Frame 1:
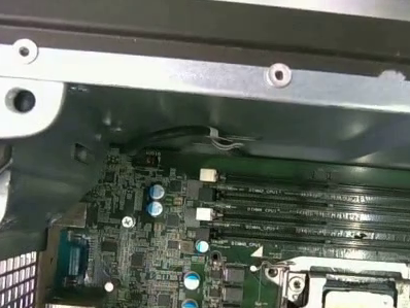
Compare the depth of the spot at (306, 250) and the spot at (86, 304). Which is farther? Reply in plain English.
The spot at (306, 250).
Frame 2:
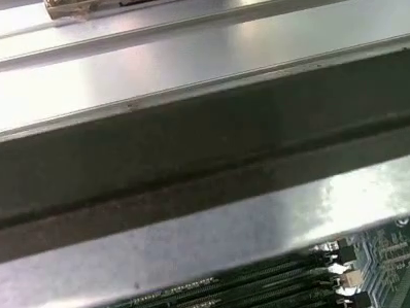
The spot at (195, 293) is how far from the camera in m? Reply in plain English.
The depth is 0.182 m.
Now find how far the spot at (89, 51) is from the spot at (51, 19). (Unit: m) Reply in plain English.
I'd say 0.029 m.
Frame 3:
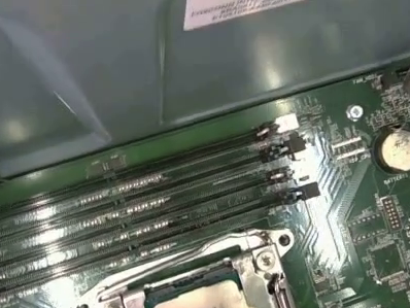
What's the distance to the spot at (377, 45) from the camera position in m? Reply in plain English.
I'd say 0.158 m.
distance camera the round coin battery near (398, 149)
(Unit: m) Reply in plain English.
Maybe 0.192 m.
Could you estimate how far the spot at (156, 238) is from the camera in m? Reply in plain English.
Estimated at 0.180 m.
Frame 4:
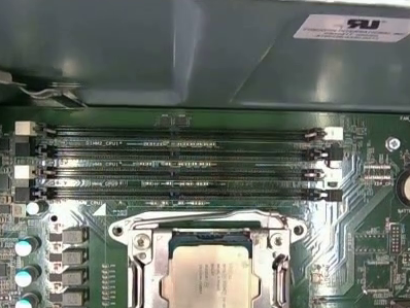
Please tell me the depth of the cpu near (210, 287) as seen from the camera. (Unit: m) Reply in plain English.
Somewhere near 0.203 m.
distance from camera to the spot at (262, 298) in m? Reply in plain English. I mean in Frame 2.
0.182 m or so.
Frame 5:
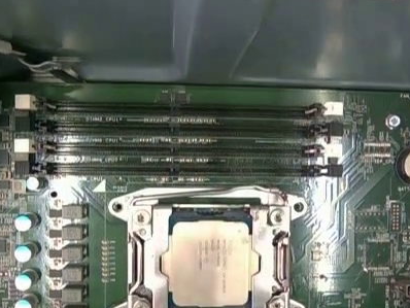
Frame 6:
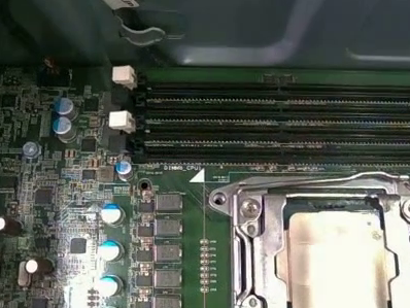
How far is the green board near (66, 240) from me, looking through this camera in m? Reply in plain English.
Maybe 0.170 m.
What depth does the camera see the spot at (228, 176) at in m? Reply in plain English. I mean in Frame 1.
0.228 m from the camera.
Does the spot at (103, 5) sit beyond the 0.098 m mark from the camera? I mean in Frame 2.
Yes.
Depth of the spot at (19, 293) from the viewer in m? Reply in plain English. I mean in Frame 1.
It's 0.168 m away.
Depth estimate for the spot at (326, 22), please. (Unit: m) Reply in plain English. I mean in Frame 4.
It's about 0.104 m away.
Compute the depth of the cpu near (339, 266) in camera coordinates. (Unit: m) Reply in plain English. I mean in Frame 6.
0.162 m.
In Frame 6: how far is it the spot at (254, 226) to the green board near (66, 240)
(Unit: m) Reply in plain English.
Somewhere around 0.080 m.
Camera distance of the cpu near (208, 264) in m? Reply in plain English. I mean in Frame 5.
Around 0.203 m.
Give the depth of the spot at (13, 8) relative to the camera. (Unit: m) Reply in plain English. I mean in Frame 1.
Approximately 0.082 m.
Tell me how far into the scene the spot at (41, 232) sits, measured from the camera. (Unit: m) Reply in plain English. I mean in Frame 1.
That's 0.190 m.
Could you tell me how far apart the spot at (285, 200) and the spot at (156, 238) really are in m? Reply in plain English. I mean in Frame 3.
Estimated: 0.060 m.
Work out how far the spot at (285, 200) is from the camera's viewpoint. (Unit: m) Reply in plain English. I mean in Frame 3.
About 0.181 m.
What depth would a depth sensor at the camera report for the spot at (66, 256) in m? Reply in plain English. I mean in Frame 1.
Estimated at 0.212 m.
